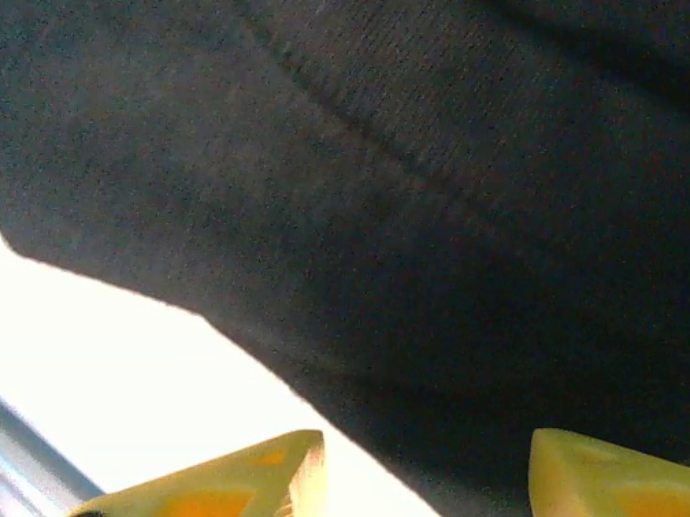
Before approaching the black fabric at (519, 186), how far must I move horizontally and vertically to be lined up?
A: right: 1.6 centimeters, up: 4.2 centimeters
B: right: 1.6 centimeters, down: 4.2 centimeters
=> A: right: 1.6 centimeters, up: 4.2 centimeters
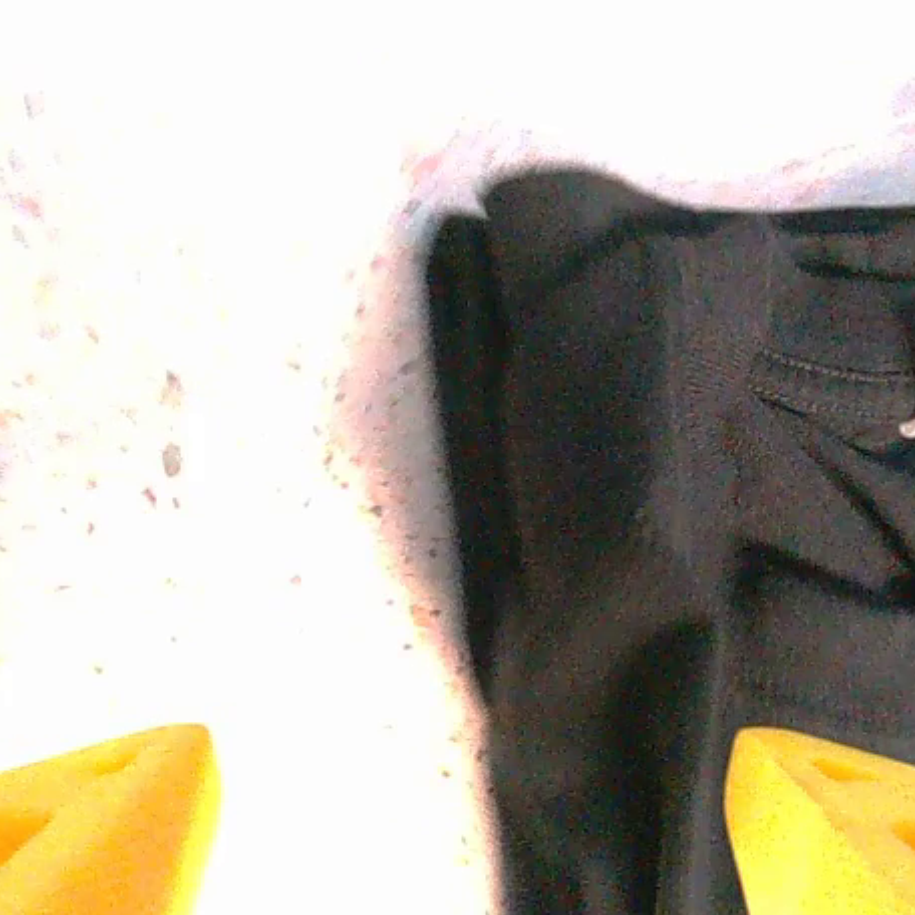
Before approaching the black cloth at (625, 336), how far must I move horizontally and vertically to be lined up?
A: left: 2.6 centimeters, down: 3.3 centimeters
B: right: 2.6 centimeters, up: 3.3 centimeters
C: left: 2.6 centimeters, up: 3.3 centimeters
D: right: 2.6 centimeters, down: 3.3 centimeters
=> B: right: 2.6 centimeters, up: 3.3 centimeters
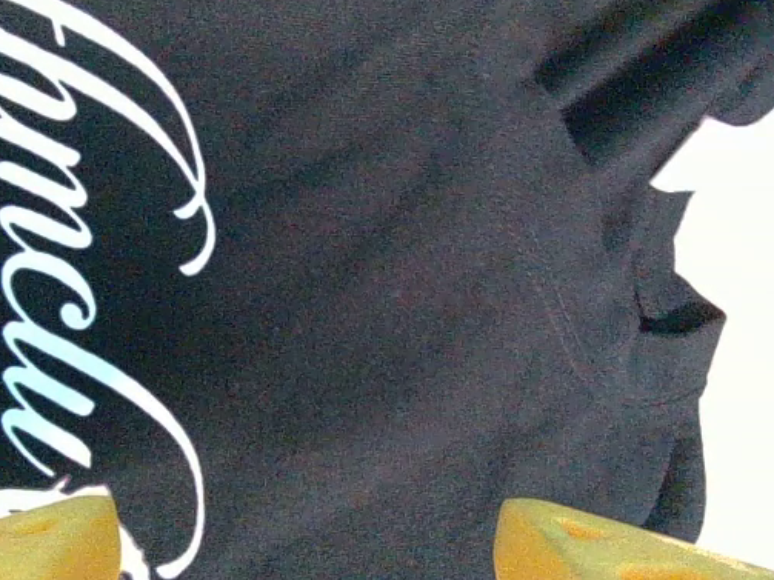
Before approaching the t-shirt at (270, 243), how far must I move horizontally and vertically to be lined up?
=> left: 1.0 centimeters, up: 1.6 centimeters
